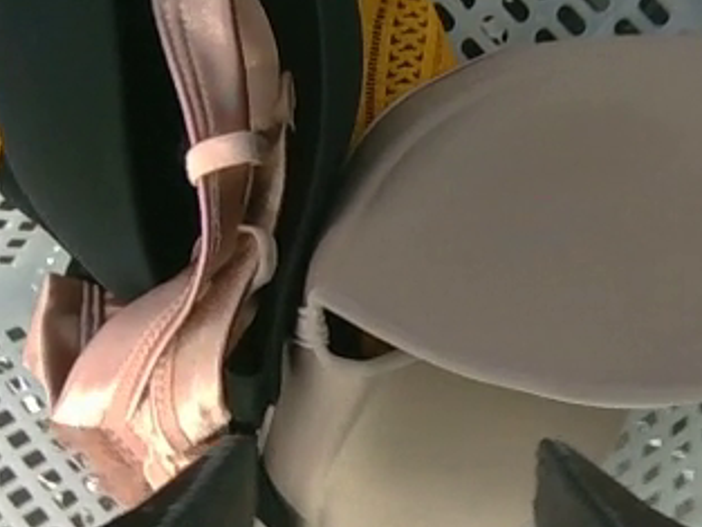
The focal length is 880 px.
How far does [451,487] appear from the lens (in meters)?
0.20

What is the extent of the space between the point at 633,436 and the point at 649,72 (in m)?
0.10

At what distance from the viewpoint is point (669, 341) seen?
164 mm

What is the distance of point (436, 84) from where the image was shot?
0.20 meters

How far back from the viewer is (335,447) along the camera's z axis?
0.18 meters

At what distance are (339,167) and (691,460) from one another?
108mm

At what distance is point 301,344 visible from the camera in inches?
7.32

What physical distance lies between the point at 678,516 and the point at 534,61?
0.351ft

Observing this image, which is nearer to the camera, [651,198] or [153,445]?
[651,198]

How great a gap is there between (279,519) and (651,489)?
3.58 inches

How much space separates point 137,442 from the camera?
0.20 m

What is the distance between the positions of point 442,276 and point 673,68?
0.217 ft

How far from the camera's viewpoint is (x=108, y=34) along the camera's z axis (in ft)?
0.62

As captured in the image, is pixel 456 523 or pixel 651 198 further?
pixel 456 523

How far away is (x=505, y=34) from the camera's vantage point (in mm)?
284

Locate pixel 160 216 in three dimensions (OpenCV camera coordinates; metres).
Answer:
(-0.042, -0.010, 0.198)

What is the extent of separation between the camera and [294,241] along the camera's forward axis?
0.621 feet

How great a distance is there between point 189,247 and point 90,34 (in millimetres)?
49

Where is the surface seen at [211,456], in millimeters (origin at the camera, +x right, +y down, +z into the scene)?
(-22, 30, 135)

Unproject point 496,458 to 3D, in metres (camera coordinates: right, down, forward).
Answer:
(0.033, 0.044, 0.194)
